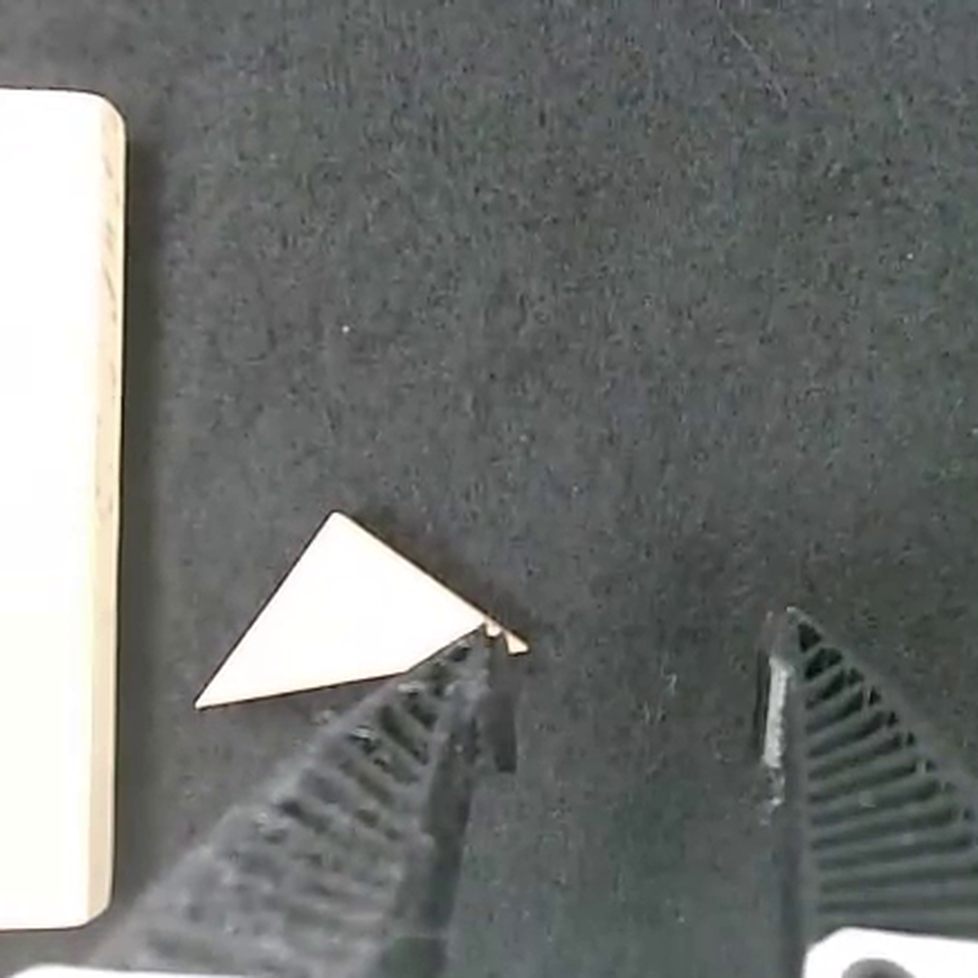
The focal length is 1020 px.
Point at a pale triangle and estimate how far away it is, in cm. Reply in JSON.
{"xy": [340, 619], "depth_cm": 15.3}
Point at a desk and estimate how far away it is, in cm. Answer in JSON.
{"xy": [900, 270], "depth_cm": 17.2}
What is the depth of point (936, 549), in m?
0.17
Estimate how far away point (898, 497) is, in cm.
16.9
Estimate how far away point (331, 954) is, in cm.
8.1
